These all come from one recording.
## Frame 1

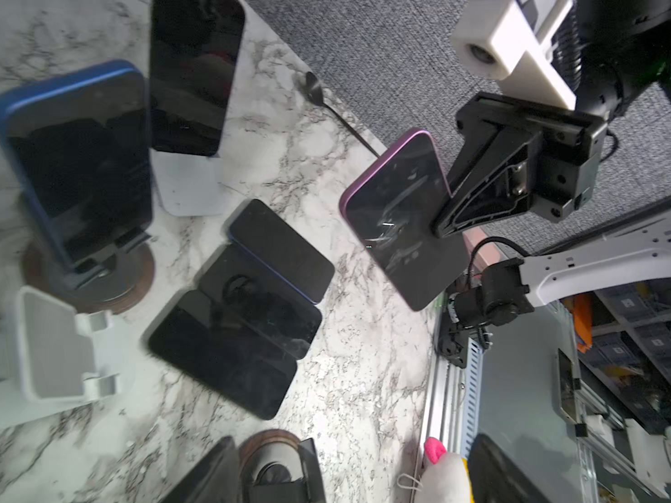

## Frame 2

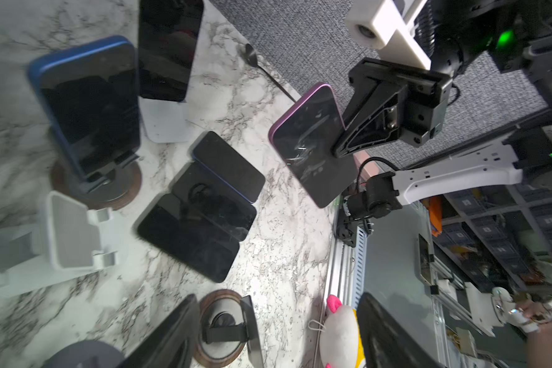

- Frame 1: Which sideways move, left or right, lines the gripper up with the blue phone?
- left
